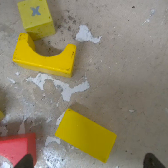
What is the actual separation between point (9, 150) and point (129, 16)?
0.19 meters

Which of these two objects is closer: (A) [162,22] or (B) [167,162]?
(B) [167,162]

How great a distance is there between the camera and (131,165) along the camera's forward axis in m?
0.17

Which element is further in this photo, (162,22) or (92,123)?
(162,22)

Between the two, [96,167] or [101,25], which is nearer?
[96,167]

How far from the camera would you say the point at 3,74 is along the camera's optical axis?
174 millimetres

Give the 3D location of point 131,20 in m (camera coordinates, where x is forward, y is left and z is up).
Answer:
(0.194, -0.062, 0.078)

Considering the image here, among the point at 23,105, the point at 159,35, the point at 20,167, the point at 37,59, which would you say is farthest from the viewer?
the point at 159,35

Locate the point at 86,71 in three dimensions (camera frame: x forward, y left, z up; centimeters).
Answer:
(18.1, -0.3, 1.4)

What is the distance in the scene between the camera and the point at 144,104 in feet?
0.59

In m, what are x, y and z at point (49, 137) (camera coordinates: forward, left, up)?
(0.169, 0.036, -0.053)

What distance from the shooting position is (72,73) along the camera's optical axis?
180 mm

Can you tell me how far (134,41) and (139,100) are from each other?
6.9 centimetres

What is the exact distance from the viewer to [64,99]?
0.17 metres

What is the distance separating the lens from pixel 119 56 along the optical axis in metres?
0.19

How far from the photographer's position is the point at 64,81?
17.8 cm

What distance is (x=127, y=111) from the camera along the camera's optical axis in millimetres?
179

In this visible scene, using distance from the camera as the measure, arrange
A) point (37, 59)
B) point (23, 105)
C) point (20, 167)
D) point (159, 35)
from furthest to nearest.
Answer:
point (159, 35) > point (23, 105) > point (37, 59) > point (20, 167)

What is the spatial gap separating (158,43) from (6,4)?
195 millimetres

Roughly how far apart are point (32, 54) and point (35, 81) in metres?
0.04

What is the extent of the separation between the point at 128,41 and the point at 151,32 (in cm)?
3.4

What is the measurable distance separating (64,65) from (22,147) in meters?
0.08

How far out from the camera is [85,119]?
16.0 centimetres
